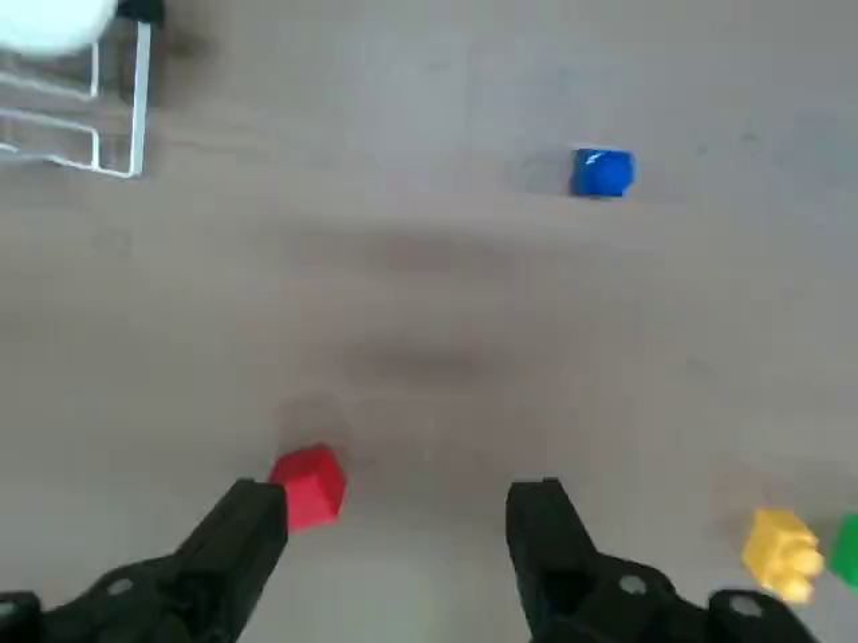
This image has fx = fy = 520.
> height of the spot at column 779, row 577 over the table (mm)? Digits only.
45
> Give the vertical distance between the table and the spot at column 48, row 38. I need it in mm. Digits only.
121
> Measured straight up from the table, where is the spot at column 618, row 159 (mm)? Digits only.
48
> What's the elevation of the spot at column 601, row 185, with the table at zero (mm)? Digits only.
49
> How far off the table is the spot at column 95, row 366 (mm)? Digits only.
0
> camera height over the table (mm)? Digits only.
417
